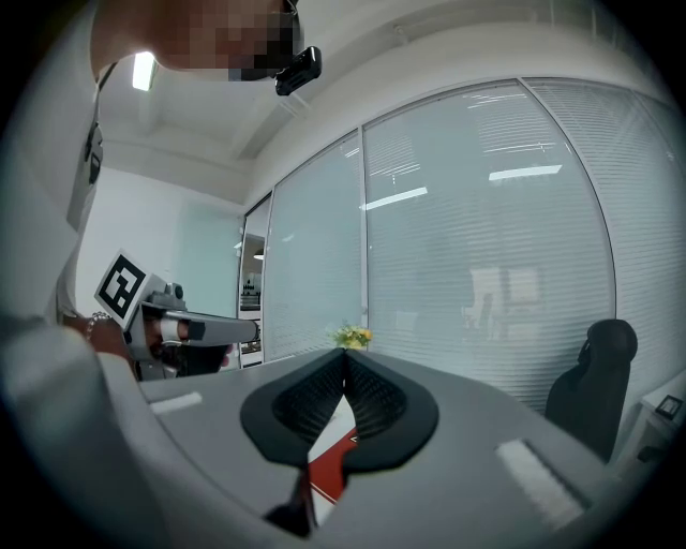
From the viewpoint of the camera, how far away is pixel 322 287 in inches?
37.62

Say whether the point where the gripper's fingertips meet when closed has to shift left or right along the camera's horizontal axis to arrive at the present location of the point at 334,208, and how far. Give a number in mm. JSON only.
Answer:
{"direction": "left", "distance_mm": 64}

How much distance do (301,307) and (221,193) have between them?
2216mm

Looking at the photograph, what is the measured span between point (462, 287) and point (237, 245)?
8.404 feet

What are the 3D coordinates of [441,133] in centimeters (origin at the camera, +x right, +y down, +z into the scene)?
(47.4, -67.3, 59.9)

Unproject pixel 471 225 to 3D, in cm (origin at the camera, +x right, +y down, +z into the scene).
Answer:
(47.5, -16.0, 51.7)

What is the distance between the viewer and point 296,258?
115.0 centimetres

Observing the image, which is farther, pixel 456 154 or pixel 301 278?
pixel 301 278

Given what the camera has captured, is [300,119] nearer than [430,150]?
No

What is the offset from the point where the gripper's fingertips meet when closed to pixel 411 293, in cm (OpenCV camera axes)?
(27.6, 5.3, 53.6)

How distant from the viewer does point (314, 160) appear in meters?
1.194

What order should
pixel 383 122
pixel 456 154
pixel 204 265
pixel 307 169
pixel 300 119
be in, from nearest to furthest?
1. pixel 456 154
2. pixel 383 122
3. pixel 307 169
4. pixel 300 119
5. pixel 204 265

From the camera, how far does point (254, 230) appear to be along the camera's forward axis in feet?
7.749

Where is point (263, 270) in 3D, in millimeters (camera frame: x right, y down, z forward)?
(-812, 29, 1474)

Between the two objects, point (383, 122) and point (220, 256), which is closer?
point (383, 122)

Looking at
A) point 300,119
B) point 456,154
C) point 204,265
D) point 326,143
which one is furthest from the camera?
point 204,265

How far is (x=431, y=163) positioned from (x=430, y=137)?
0.578ft

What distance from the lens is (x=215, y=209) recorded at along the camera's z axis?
1.825 m

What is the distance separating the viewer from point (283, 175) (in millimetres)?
1439

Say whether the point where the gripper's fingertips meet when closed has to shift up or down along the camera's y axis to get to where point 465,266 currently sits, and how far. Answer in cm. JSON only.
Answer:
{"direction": "up", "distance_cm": 5.8}

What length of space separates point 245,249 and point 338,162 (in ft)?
6.596

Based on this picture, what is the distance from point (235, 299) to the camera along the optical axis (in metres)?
2.019

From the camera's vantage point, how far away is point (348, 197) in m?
0.911

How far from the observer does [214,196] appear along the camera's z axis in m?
1.785

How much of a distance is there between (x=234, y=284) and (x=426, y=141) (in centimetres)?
257.9

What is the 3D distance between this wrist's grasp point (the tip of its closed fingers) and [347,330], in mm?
522

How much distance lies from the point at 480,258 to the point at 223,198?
2.870 meters
